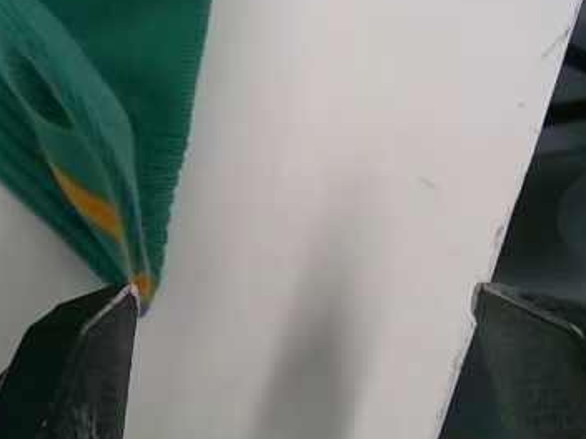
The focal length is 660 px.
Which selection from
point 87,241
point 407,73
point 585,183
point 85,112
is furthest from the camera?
point 585,183

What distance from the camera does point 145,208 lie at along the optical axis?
0.415 ft

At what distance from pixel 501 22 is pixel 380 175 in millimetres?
60

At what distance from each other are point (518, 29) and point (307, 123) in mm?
70

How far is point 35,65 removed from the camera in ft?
0.319

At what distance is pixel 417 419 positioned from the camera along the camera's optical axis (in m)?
0.152

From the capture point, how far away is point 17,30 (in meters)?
0.094

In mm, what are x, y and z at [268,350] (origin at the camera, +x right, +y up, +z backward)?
(-6, -29, -145)

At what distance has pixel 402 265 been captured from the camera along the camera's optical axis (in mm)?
159

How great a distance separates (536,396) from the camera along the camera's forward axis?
84mm

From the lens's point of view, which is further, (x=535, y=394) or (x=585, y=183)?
(x=585, y=183)

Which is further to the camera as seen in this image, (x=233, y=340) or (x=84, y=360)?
(x=233, y=340)

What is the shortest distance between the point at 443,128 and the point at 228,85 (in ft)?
0.184

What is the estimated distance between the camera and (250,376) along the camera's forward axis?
142 millimetres

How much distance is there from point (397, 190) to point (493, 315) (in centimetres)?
6.8

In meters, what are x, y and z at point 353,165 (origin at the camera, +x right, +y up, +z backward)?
(0.014, 0.013, -0.161)

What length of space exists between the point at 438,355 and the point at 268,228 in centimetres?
5.0

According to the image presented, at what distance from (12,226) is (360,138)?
8.3 cm

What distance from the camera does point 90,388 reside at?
7.2 centimetres

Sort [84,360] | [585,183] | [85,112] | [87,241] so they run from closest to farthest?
[84,360] < [85,112] < [87,241] < [585,183]

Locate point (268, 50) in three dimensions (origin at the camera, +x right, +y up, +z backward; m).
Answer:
(-0.006, 0.041, -0.162)

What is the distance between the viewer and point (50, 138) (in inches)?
4.12

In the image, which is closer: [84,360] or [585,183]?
[84,360]
